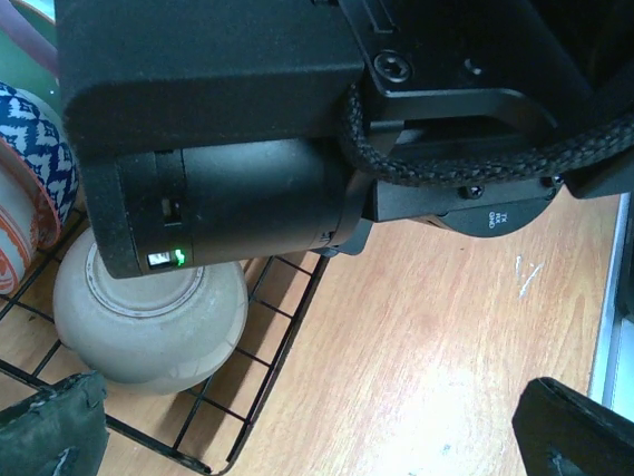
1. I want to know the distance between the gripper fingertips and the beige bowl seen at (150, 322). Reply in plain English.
My estimate: 14.4 centimeters.
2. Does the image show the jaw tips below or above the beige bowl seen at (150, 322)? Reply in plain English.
In the image, the jaw tips are below the beige bowl seen at (150, 322).
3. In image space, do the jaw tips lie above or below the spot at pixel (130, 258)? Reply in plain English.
In the photo, the jaw tips are below the spot at pixel (130, 258).
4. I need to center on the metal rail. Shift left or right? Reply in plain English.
I'm going with right.
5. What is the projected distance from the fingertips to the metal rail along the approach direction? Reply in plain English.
The metal rail: 21.9 centimeters.
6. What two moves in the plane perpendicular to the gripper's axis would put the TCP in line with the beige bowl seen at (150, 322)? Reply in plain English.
It's 8.0 centimeters left and 5.6 centimeters down.
